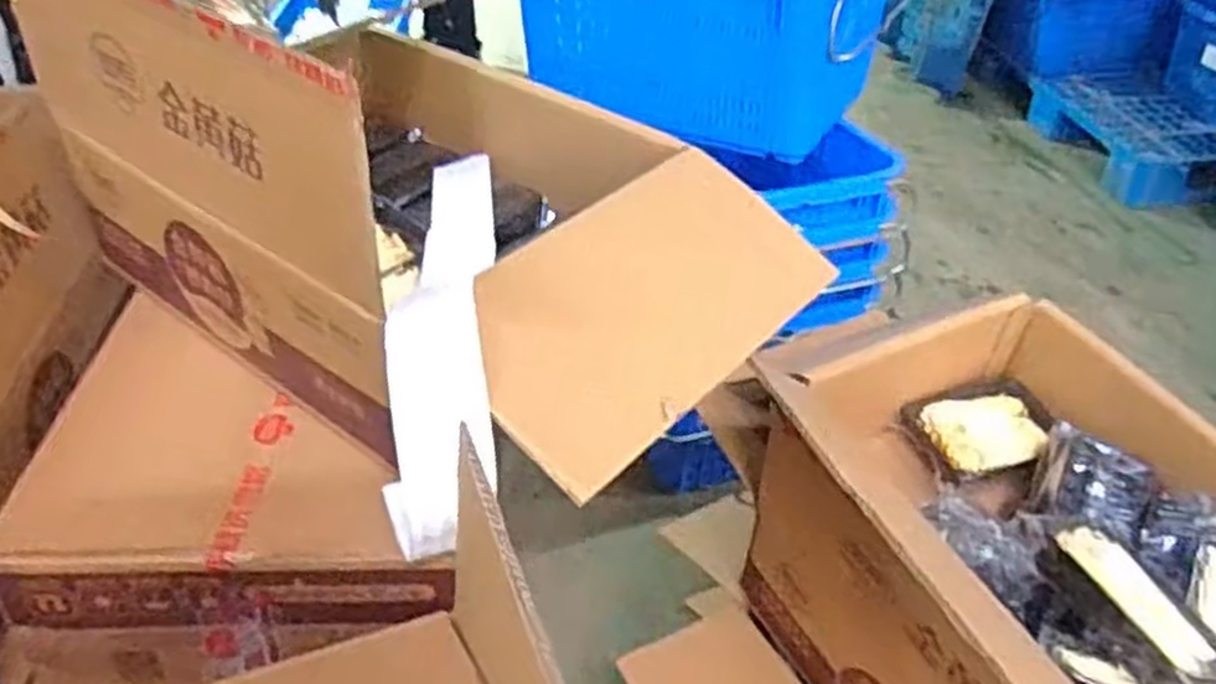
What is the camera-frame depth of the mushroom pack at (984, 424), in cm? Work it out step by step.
Edges: (913, 445), (1046, 413)
Physical span across the line of sight ≈ 17.1 cm
Span in pixels = √((1046 − 913)² + (445 − 413)²) = 137 px
Focal length ≈ 950 px
Distance from the camera = focal length × physical span ÷ span in pixels = 950 × 17.1 ÷ 137 = 118.6 cm
